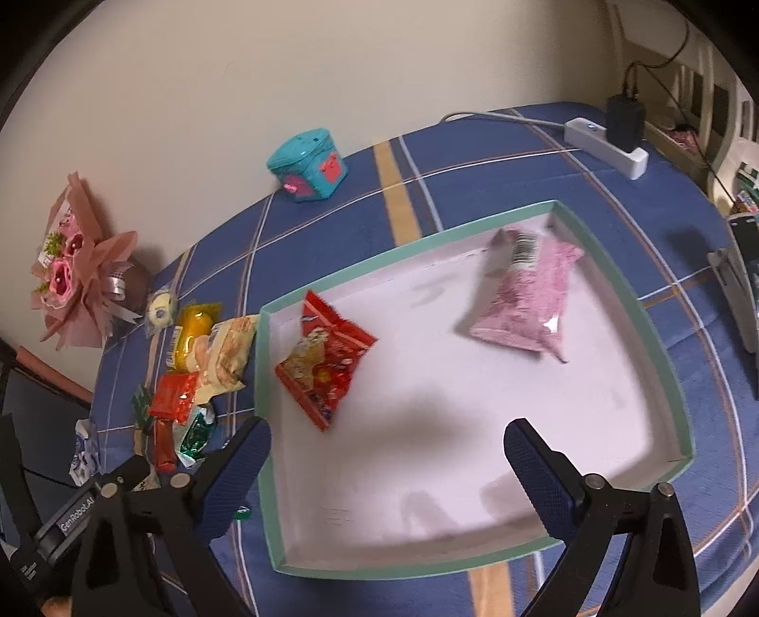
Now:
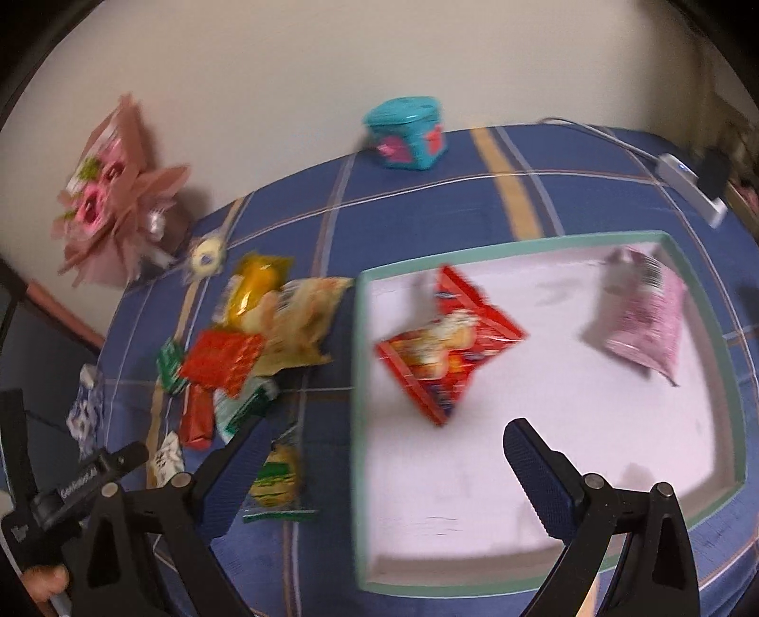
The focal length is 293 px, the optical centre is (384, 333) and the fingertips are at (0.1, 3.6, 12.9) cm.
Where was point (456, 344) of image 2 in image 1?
[314, 359]
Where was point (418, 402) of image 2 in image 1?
[306, 411]
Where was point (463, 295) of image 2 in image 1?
[320, 316]
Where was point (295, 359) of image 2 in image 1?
[219, 388]
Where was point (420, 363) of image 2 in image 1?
[293, 379]
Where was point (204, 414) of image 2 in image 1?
[167, 442]
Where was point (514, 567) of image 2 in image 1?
[406, 555]
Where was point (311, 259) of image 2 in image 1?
[236, 301]
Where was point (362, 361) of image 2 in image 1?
[263, 383]
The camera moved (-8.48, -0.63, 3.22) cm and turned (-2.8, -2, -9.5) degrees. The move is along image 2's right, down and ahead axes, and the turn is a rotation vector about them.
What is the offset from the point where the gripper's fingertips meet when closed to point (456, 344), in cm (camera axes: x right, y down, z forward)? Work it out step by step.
Match in image 1: (314, 359)
Lens distortion: small
Without the rotation = (314, 359) rotated by (2.8, 2, 9.5) degrees = (323, 334)
Disparity in x = 323 − 456 = -133 px
Pixels from centre = 323 − 384 = -61 px
Depth = (focal length × move right − pixels from centre × move ahead) ÷ disparity = (293 × (-8.48) − (-61) × 3.22) ÷ (-133) = (-2484.64 − (-196.42)) ÷ (-133) = -2288.22 ÷ (-133) = 17.2 cm
Right of the camera = (x − centre x) × depth ÷ focal length = (456 − 384) × 17.2 ÷ 293 = 4.2 cm
Down from the camera = (y − centre y) × depth ÷ focal length = (344 − 333) × 17.2 ÷ 293 = 0.6 cm
Offset = (right, down, depth) − fingertips = (4.2, 0.6, 17.2) − (0.1, 3.6, 12.9) = (4.1, -3.0, 4.3) cm
Is that point where the fingertips would close? no
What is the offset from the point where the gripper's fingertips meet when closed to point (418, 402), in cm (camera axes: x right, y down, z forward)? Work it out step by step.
Match in image 1: (306, 411)
Lens distortion: small
Without the rotation = (306, 411) rotated by (2.8, 2, 9.5) degrees = (307, 383)
Disparity in x = 307 − 418 = -111 px
Pixels from centre = 307 − 384 = -77 px
Depth = (focal length × move right − pixels from centre × move ahead) ÷ disparity = (293 × (-8.48) − (-77) × 3.22) ÷ (-111) = (-2484.64 − (-247.94)) ÷ (-111) = -2236.7 ÷ (-111) = 20.2 cm
Right of the camera = (x − centre x) × depth ÷ focal length = (418 − 384) × 20.2 ÷ 293 = 2.3 cm
Down from the camera = (y − centre y) × depth ÷ focal length = (402 − 333) × 20.2 ÷ 293 = 4.8 cm
Offset = (right, down, depth) − fingertips = (2.3, 4.8, 20.2) − (0.1, 3.6, 12.9) = (2.2, 1.2, 7.3) cm
Is that point where the fingertips would close? no
